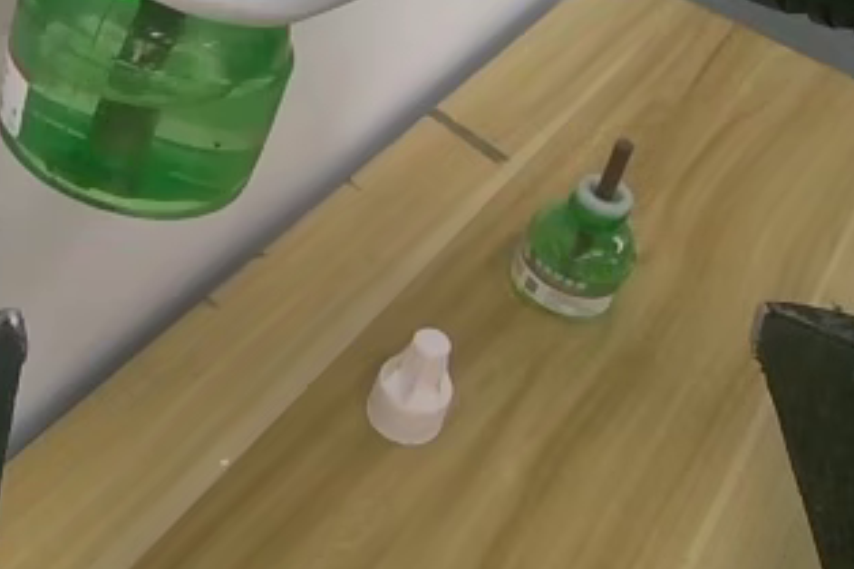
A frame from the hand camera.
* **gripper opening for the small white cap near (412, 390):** 0.024 m
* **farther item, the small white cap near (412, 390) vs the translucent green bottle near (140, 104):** the small white cap
